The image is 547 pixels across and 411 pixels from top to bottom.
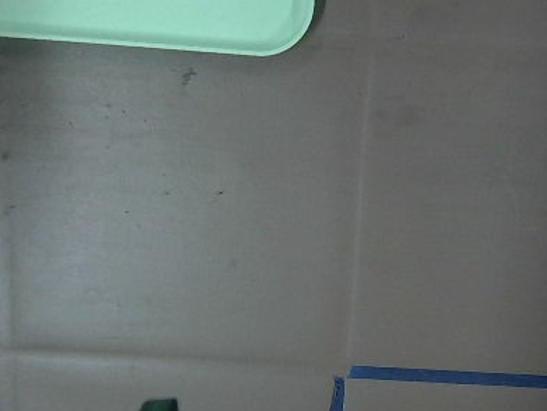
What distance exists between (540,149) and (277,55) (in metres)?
0.191

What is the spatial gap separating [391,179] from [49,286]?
255mm

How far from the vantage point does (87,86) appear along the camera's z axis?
447 millimetres

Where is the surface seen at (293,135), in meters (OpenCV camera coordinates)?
(0.014, -0.048, 0.443)

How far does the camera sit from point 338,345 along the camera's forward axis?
0.478 m

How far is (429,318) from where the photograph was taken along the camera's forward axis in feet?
1.534

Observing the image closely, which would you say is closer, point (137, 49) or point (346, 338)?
point (137, 49)

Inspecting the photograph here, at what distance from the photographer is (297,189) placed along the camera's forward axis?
0.452m

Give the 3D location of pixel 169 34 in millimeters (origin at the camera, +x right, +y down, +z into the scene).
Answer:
(-69, -113, 432)

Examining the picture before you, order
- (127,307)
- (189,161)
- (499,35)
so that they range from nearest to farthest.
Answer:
(499,35) → (189,161) → (127,307)

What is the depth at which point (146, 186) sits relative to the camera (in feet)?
1.510

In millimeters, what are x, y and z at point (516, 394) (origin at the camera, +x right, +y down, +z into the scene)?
(181, 141, 477)

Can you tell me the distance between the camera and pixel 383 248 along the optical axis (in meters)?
0.458

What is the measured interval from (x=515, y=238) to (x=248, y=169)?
0.637ft

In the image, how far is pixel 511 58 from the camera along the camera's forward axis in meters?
0.419

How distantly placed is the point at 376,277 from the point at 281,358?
9.2 centimetres

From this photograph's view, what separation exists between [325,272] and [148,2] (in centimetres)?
22.0

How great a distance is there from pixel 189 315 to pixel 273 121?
15.4 centimetres

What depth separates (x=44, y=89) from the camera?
1.475ft

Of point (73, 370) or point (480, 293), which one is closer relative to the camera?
point (480, 293)

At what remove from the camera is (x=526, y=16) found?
1.349 feet

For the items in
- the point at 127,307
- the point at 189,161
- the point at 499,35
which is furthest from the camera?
the point at 127,307

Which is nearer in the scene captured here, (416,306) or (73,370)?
(416,306)
